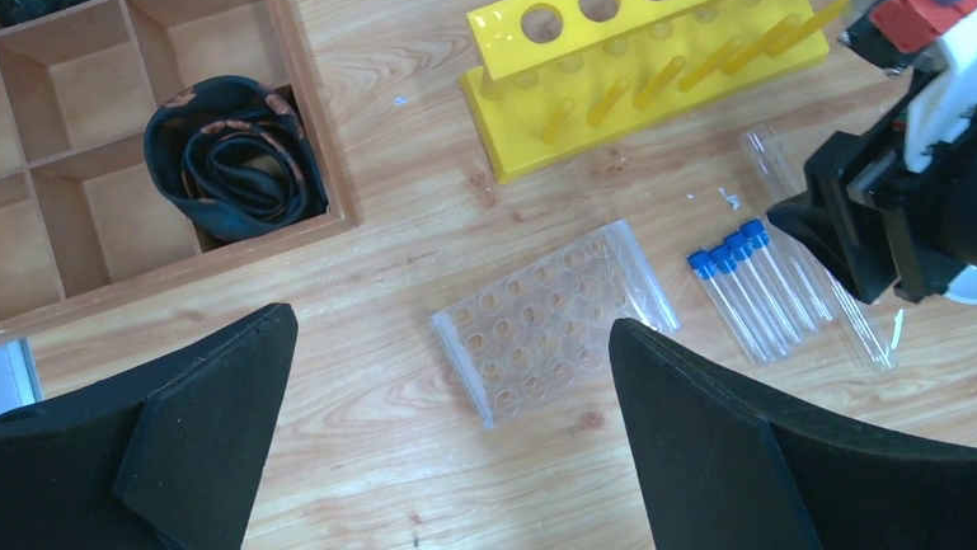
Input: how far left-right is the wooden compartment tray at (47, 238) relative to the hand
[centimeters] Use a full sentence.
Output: The horizontal offset in the image from the tool tip to the wooden compartment tray at (47, 238) is 24.0 centimeters left.
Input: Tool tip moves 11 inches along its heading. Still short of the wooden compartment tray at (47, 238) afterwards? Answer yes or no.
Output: no
